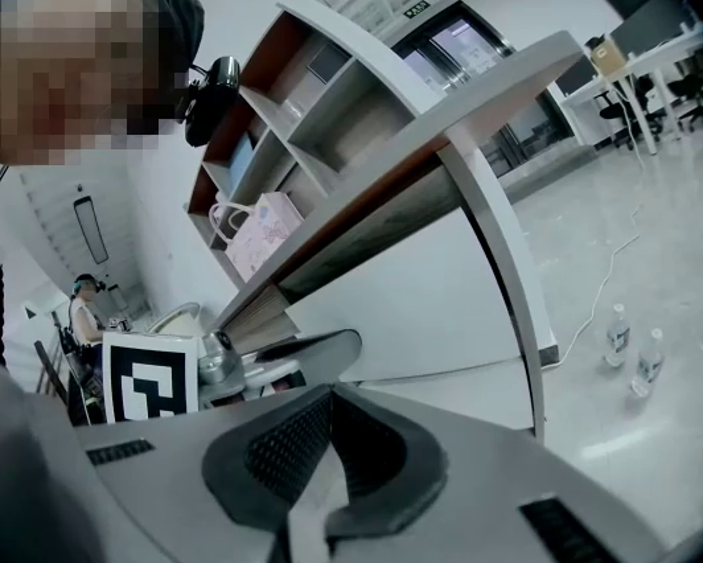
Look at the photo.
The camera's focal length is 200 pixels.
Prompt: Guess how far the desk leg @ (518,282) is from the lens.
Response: 0.115 m

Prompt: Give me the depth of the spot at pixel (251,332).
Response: 0.310 m

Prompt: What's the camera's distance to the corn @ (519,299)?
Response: No corn visible

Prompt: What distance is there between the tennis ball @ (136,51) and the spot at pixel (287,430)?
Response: Not in this picture

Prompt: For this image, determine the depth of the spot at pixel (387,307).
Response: 0.155 m

